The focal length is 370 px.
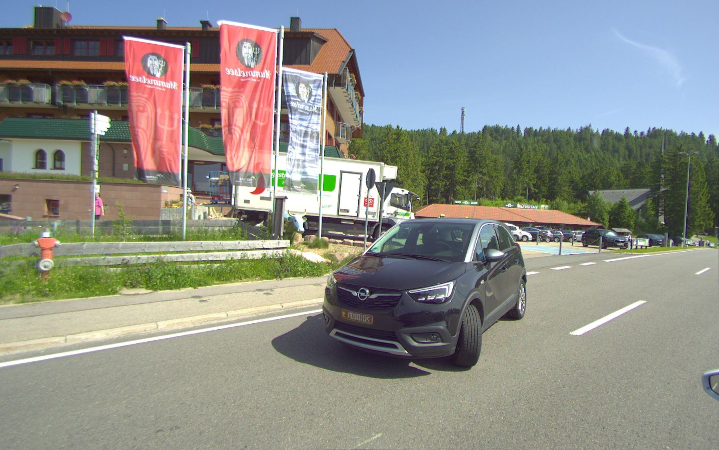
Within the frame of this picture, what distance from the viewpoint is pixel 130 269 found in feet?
23.9

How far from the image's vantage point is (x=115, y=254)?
327 inches

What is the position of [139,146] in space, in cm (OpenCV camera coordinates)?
(-638, -223, 1056)

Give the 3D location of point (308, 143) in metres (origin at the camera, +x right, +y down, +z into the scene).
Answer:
(-1.88, -2.82, 12.90)

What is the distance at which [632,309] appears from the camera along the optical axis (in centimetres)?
674

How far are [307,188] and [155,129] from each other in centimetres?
485

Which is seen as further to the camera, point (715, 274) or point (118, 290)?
point (715, 274)

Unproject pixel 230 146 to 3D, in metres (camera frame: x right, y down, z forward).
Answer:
(-3.28, -1.94, 9.22)

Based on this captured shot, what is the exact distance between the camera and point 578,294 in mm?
8033

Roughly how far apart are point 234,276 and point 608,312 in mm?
7414

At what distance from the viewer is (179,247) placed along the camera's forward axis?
7.91 metres

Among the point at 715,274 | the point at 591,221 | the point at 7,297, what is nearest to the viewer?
the point at 7,297

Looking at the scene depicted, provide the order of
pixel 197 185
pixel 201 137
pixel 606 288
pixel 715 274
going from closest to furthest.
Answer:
pixel 606 288 < pixel 715 274 < pixel 201 137 < pixel 197 185

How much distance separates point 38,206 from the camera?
2041 centimetres

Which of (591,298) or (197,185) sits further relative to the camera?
(197,185)

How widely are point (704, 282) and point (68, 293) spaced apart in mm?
15307

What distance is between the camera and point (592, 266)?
45.1 feet

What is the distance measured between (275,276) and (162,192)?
14874mm

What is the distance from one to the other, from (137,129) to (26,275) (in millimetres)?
5570

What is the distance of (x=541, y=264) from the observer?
535 inches

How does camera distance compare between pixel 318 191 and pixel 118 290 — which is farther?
pixel 318 191

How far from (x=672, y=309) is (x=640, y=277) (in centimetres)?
488

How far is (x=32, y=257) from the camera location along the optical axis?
6396 mm
